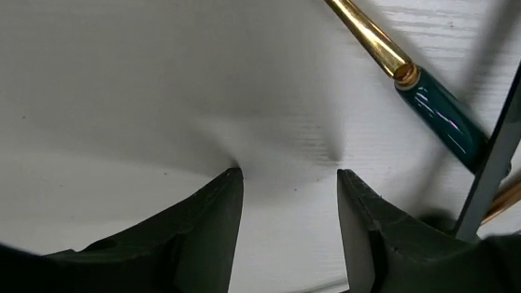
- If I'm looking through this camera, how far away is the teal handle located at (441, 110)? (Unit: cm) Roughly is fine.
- Around 12 centimeters
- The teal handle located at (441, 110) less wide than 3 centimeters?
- Yep
